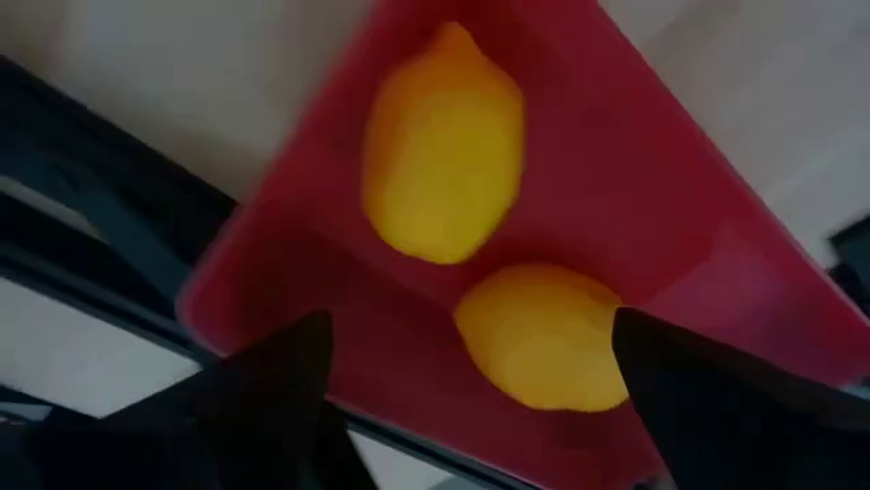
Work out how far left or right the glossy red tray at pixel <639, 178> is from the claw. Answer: 6.8 centimeters to the right or so.
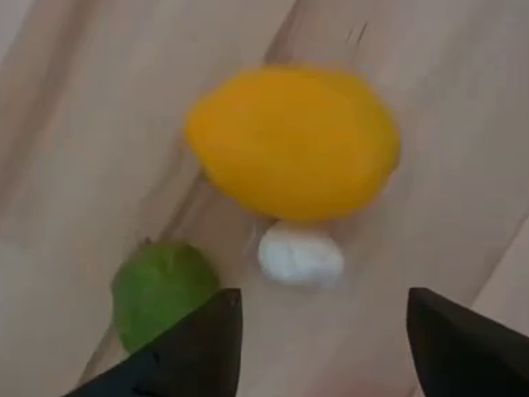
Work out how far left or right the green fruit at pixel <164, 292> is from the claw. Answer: 5.7 centimeters to the left or so.
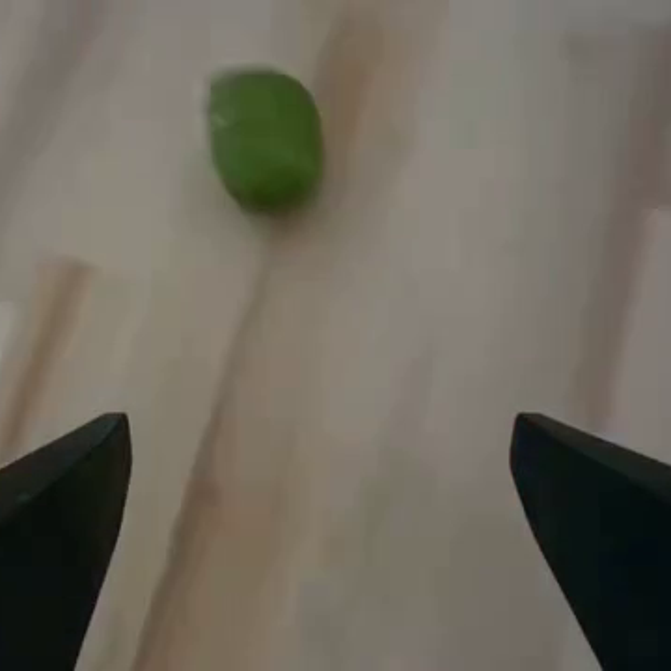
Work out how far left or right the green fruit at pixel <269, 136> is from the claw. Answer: 1.2 centimeters to the left or so.
